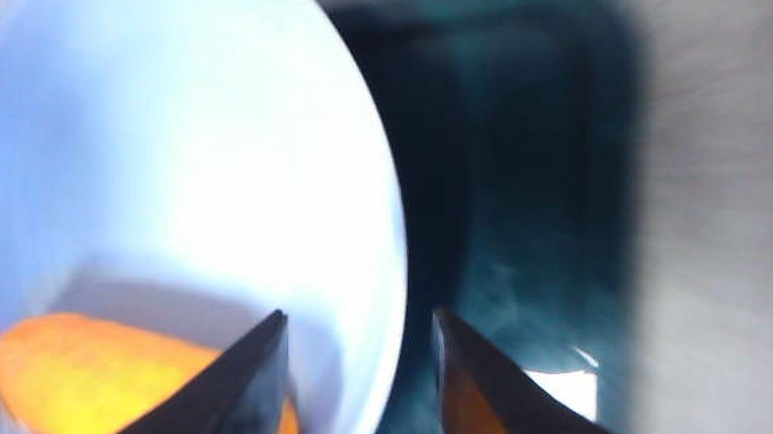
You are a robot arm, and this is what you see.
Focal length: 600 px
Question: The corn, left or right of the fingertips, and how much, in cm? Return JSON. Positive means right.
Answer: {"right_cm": -8.9}

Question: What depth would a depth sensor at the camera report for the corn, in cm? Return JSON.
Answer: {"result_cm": 18.8}

